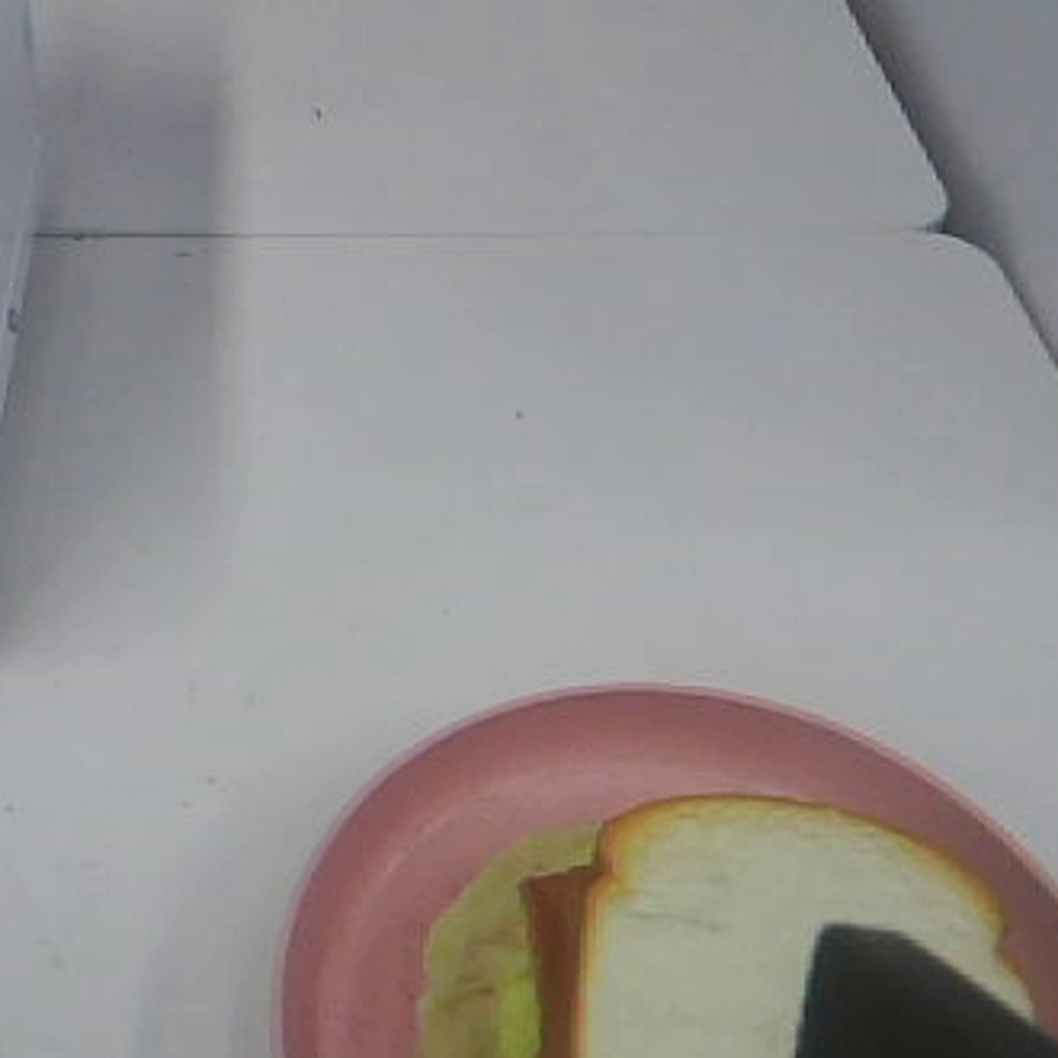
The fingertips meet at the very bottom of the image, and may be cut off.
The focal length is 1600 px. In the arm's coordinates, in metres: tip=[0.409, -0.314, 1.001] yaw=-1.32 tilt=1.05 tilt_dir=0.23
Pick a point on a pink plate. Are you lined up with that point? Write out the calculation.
Pink plate: pixel (562, 758)
Where the gripper would land if lowered vertically: below the image
Gap right in the image ≈ 0.079 m
Gap up in the image ≈ 0.208 m
Image right, in the arm's axes = (cos(yaw), sin(yaw)) = (cos(-1.32), sin(-1.32)) = (0.248, -0.969)
Image up, in the arm's axes = (-sin(yaw), cos(yaw)) = (0.969, 0.248)
Move = gap right * image right + gap up * image up = 0.079 * (0.248, -0.969) + 0.208 * (0.969, 0.248) = (0.221, -0.025) m
Target = tip + move = (0.409, -0.314) + (0.221, -0.025) = (0.630, -0.339) m
Length of the move = sqrt(0.221^2 + (-0.025)^2) = 0.222 m
Lined up (within 0.02 m)? 0.222 >= 0.02, so no
